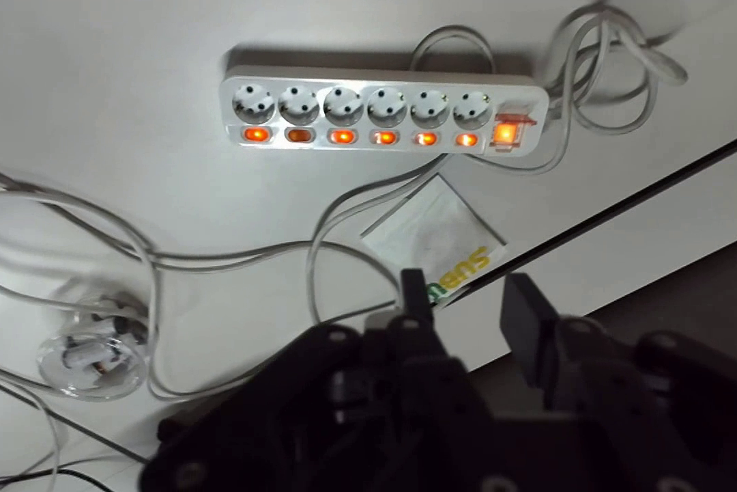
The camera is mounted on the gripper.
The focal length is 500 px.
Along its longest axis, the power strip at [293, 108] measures 0.315 meters.
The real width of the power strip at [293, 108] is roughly 0.076 meters.
